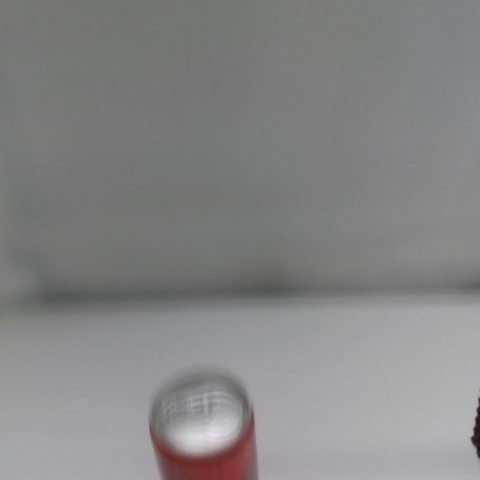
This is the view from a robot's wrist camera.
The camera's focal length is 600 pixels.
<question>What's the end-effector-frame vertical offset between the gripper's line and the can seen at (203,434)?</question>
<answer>Down 13 cm</answer>
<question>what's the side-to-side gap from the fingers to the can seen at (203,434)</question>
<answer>Left 1 cm</answer>
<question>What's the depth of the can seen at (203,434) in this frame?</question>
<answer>About 31 cm</answer>
